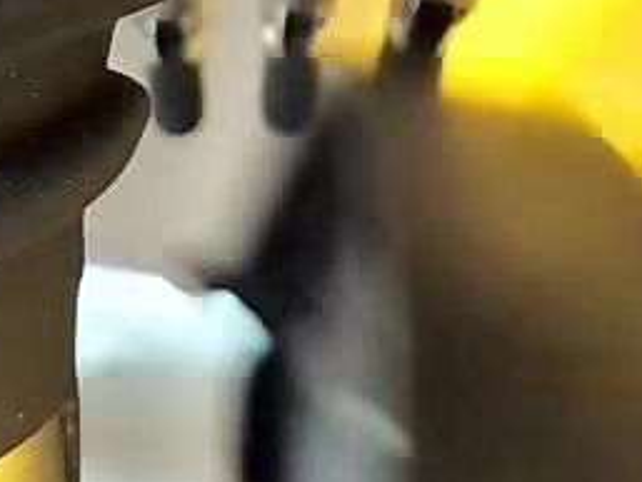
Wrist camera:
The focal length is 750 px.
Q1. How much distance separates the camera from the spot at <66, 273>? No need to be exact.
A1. ~3 inches

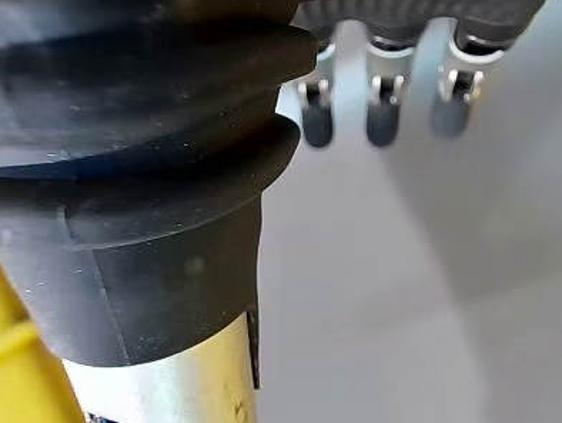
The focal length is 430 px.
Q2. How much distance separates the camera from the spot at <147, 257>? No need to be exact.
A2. ~3 inches

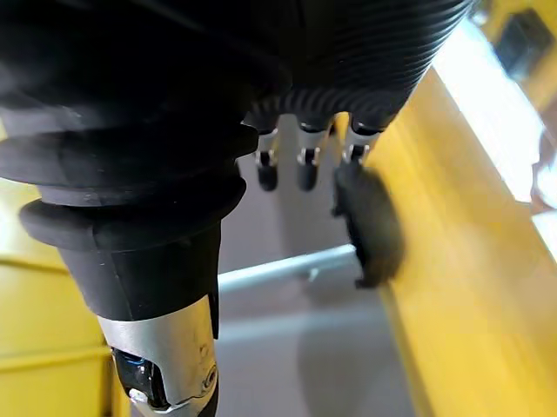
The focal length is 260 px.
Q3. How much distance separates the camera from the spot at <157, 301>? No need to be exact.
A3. ~3 inches

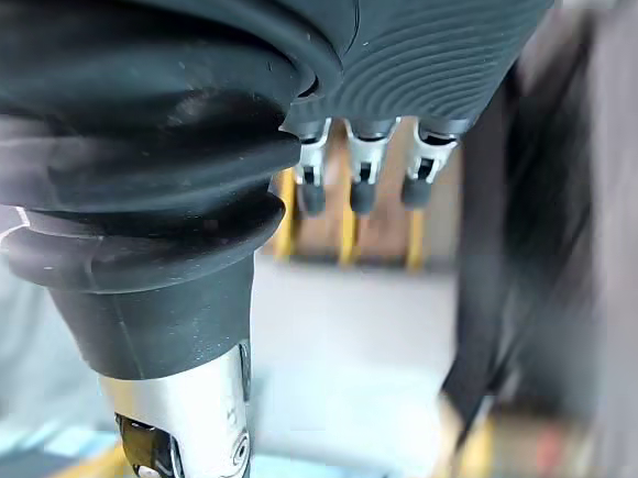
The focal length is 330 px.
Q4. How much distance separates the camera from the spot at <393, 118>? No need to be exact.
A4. ~4 inches

